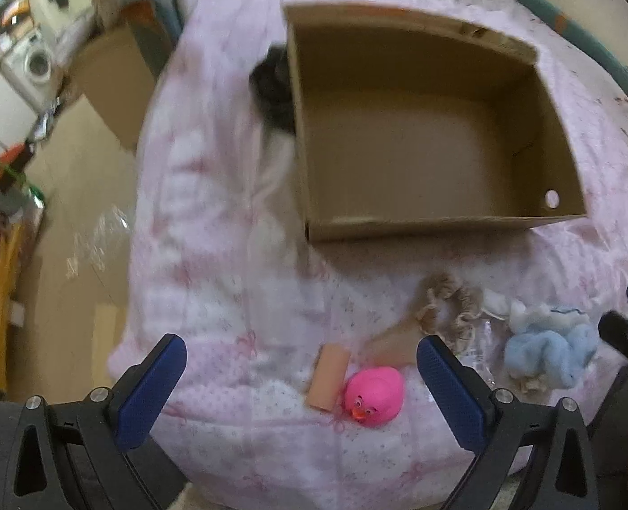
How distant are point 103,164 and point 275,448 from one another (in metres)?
1.35

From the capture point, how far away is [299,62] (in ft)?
0.73

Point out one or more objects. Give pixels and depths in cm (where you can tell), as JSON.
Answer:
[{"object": "empty cardboard box", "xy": [394, 229]}, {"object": "glossy pink duck", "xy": [374, 395], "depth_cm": 16.2}]

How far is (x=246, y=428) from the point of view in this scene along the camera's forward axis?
177mm

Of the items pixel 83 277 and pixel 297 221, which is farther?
pixel 83 277

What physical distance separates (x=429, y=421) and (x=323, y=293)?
0.469 ft

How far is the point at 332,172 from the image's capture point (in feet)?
0.87

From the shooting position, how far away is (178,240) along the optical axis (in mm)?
242

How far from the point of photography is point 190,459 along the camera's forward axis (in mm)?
168

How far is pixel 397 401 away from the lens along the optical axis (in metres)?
0.17

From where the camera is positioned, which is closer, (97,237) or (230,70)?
(230,70)

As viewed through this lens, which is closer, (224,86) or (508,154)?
(508,154)

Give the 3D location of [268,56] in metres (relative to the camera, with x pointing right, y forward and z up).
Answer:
(-0.053, 0.269, 0.243)

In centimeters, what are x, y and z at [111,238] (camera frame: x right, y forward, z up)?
(-73.9, 81.1, 6.3)

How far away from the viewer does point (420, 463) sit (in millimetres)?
164

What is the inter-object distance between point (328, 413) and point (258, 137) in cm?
28.7

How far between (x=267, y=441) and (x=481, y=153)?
369 millimetres

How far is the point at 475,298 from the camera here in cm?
21.1
